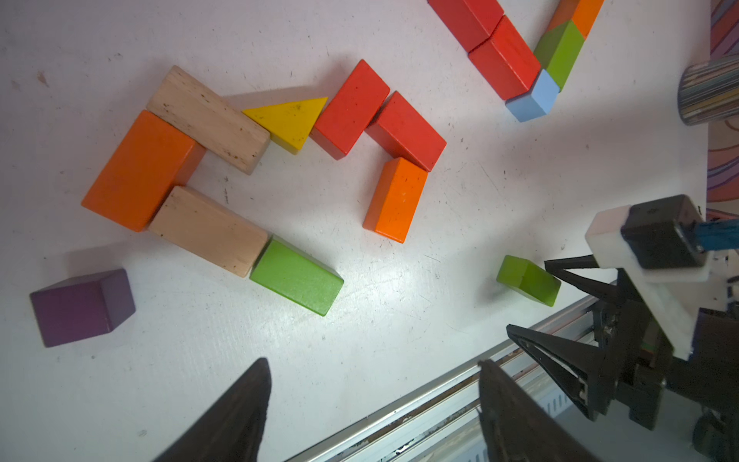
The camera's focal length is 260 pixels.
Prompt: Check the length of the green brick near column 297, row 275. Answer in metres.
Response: 0.061 m.

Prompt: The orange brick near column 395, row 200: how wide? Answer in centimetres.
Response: 3.7 cm.

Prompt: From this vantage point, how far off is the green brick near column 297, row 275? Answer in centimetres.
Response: 18.2 cm.

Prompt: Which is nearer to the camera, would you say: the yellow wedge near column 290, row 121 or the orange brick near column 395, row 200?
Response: The yellow wedge.

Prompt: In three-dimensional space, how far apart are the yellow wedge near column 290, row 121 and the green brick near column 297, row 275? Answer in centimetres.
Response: 9.7 cm.

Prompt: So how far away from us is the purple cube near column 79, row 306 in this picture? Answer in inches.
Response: 5.5 in.

